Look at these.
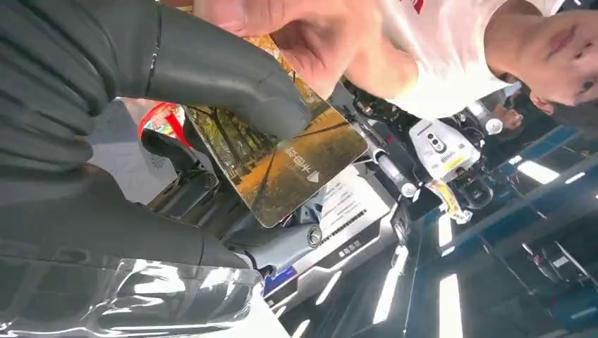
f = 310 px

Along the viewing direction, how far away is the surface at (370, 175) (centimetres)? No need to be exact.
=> 611
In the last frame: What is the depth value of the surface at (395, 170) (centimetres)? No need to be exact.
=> 189
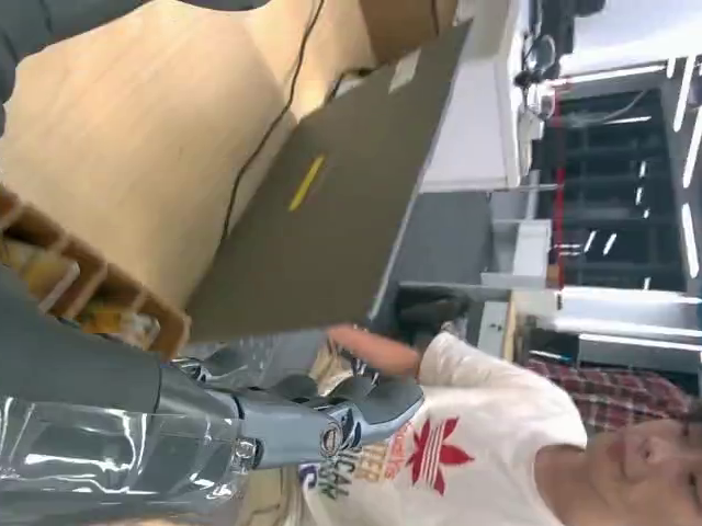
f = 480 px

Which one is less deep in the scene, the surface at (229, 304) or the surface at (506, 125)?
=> surface at (229, 304)
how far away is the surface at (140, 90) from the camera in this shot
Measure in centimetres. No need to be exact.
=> 41
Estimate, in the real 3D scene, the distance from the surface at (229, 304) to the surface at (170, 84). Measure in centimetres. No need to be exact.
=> 22
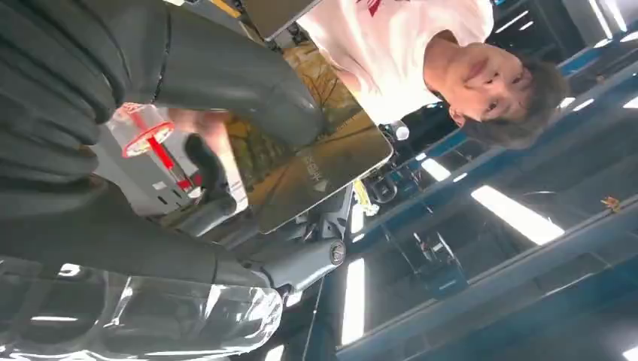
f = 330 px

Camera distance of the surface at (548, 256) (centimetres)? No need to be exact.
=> 209
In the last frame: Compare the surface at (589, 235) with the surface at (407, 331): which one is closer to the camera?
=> surface at (589, 235)
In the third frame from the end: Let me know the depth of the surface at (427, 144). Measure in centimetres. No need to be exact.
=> 176
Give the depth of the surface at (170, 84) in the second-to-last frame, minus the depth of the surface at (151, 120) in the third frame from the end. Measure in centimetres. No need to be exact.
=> 6
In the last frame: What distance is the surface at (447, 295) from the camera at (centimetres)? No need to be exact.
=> 224
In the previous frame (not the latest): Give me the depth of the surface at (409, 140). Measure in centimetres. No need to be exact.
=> 38
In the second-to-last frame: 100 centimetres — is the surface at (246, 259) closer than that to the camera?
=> Yes
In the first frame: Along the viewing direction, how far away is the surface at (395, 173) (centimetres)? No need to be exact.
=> 189
